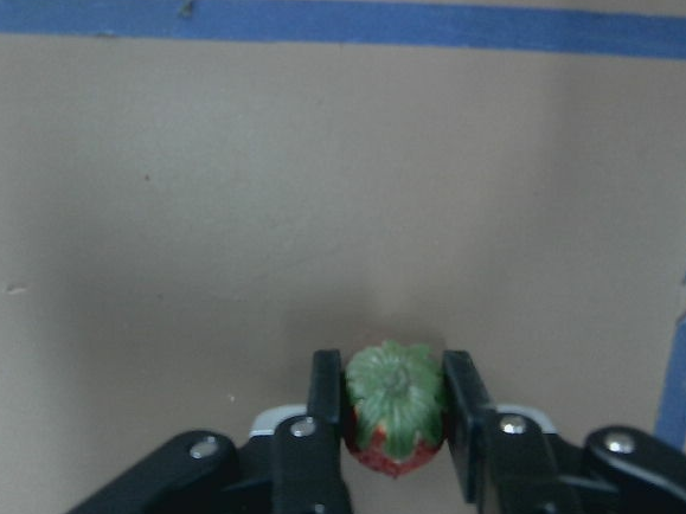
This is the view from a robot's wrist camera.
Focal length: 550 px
**For this image, determine the depth of the surface at (209, 122). [cm] Number only.**
14.3

**Calculate the distance from the surface at (268, 365) to the surface at (81, 359). [cm] Number only.**
5.4

**how far away is the surface at (327, 327) from the camera in this shot
[cm] Number only.**
15.6

**camera to the surface at (428, 300) distance pls
[cm] Number only.**
15.2

